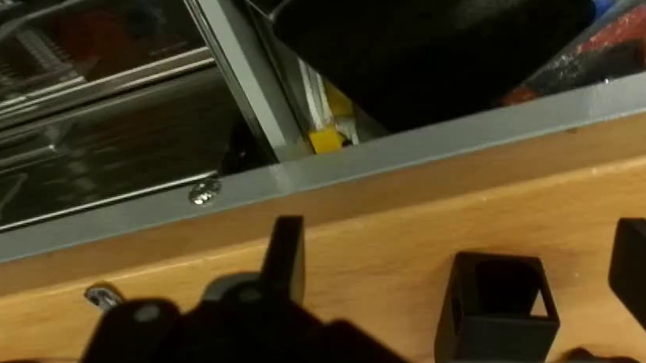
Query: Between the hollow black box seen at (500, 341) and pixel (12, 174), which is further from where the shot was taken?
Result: Pixel (12, 174)
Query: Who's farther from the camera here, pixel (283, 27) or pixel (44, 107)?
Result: Pixel (44, 107)
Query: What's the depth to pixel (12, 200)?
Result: Roughly 18.4 in
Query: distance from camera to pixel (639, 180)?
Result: Roughly 10.3 in
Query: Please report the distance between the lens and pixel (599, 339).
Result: Roughly 13.3 in
